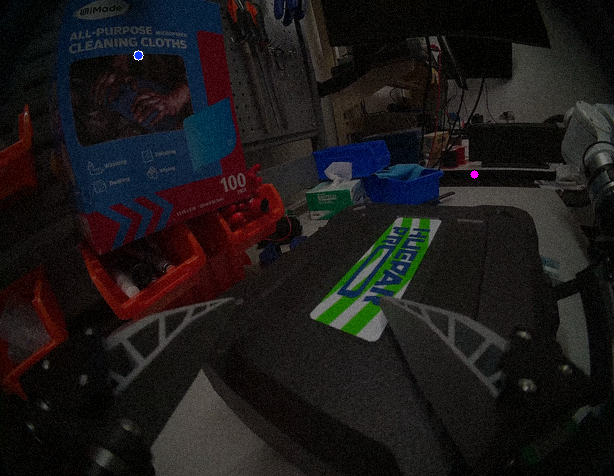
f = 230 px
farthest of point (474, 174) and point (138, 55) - Point (474, 174)
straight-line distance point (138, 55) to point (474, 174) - 0.897 m
